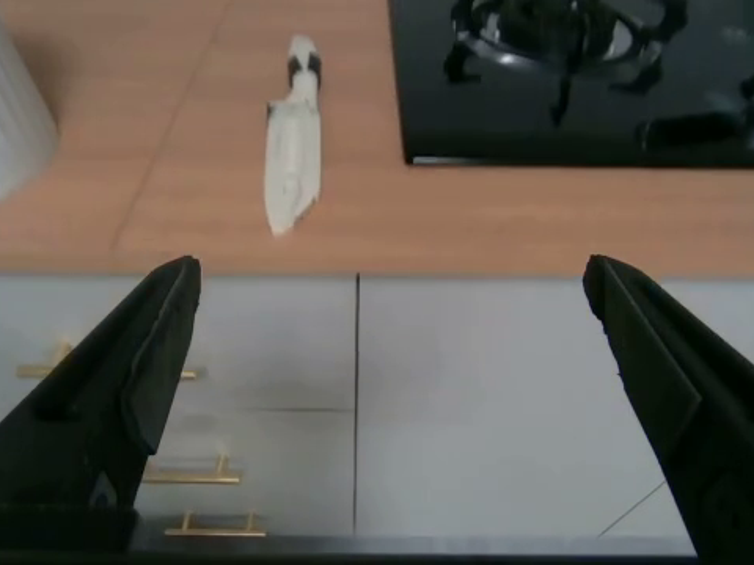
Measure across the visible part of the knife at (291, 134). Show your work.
Physical span ≈ 4.2 cm
Edges: (267, 134), (321, 134)
Span in pixels = 321 - 267 = 54 px
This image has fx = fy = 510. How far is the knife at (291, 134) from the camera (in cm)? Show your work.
Depth = focal length × physical span / span in pixels = 510 × 4.2 / 54 = 39.7 cm
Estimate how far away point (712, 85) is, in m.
0.477
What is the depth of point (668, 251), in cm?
34.8
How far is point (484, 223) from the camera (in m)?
0.362
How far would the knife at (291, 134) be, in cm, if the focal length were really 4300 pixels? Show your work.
Depth = focal length × physical span / span in pixels = 4300 × 4.2 / 54 = 334.4 cm
